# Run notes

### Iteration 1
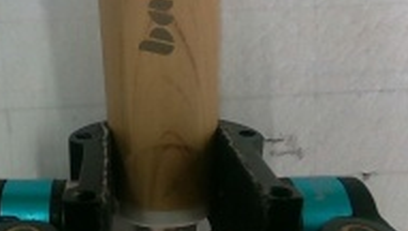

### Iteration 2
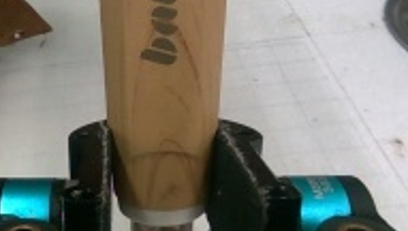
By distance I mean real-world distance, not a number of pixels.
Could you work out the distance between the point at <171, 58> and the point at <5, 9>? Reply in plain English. The vector from the point at <171, 58> to the point at <5, 9> has a length of 9.9 inches.
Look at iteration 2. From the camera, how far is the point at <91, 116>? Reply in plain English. Along the camera's viewing axis, the point at <91, 116> is 11.2 inches out.
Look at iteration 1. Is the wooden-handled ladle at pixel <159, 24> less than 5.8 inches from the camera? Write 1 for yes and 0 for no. 1
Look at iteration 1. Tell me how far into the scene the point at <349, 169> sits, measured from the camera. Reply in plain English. The depth of the point at <349, 169> is 4.8 inches.
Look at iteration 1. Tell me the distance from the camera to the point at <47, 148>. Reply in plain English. Relative to the camera, the point at <47, 148> sits at a depth of 4.1 inches.
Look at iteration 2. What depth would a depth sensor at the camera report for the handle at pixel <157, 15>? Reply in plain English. The depth of the handle at pixel <157, 15> is 3.2 inches.
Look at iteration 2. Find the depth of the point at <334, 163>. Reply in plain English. Along the camera's viewing axis, the point at <334, 163> is 10.5 inches out.
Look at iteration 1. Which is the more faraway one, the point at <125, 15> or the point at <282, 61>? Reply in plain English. Between the point at <282, 61> and the point at <125, 15>, the one that lies farther from the camera is the point at <282, 61>.
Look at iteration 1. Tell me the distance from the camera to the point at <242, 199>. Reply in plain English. The depth of the point at <242, 199> is 3.0 inches.
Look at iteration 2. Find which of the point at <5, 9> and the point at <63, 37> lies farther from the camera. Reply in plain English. Measured from the camera, the farther of the point at <5, 9> and the point at <63, 37> is the point at <63, 37>.
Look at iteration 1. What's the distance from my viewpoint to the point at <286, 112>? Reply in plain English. The point at <286, 112> appears at a camera distance of 4.6 inches.
